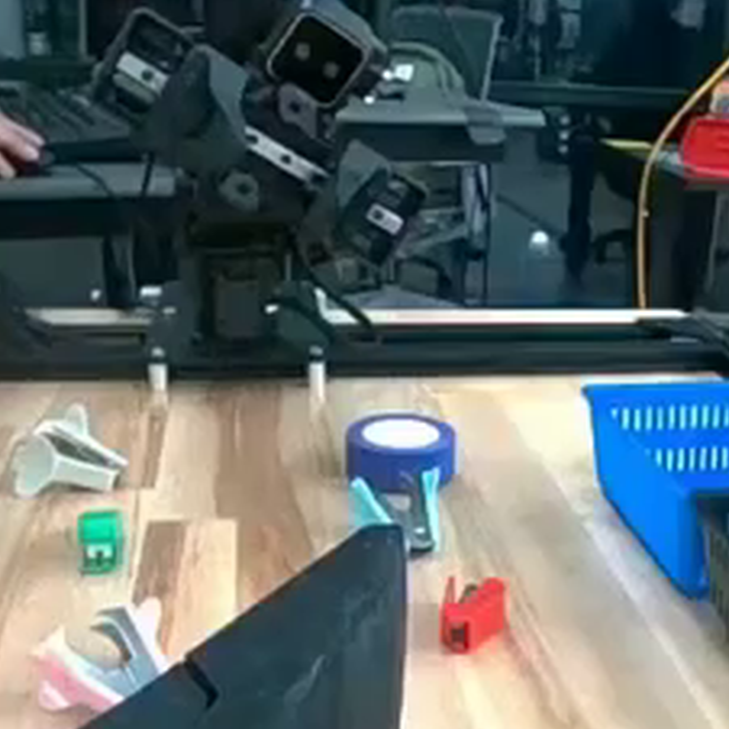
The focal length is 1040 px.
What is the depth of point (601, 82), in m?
3.627
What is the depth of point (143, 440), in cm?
63.1
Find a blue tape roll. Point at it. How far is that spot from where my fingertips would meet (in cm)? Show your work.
Where the fingertips would meet: at (605, 561), depth ~ 10.9 cm
Blue tape roll: at (401, 446), depth ~ 58.3 cm
Ahead = object depth - fingertip depth = 58.3 - 10.9 = 47.4 cm
Right of the fingertips ~ -6.8 cm
Down from the fingertips ~ 1.7 cm
Total distance = sqrt(ahead**2 + right**2 + down**2) = sqrt(47.4**2 + (-6.8)**2 + 1.7**2) = 47.9 cm
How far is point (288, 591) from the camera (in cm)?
8.8
